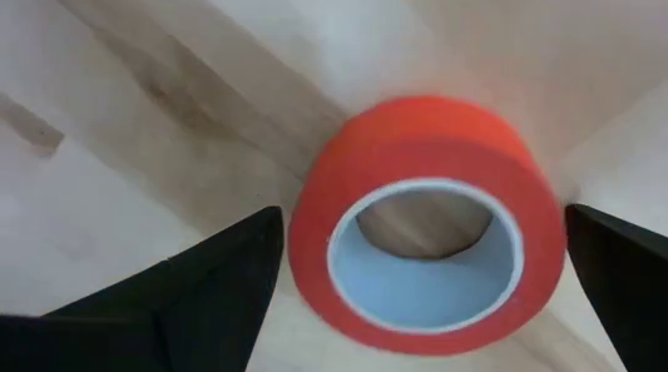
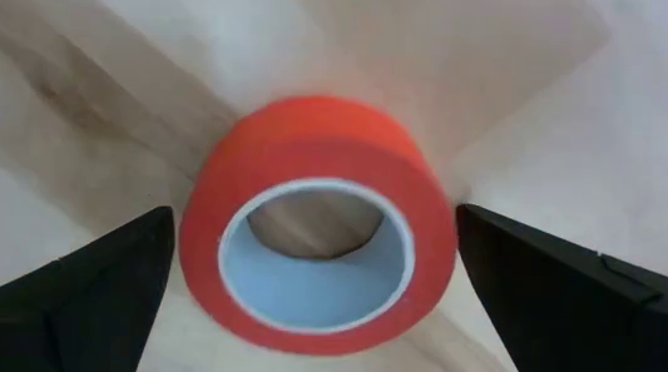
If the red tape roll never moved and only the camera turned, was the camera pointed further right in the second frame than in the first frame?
Yes.
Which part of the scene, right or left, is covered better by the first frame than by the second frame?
Left.
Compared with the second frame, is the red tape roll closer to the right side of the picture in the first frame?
Yes.
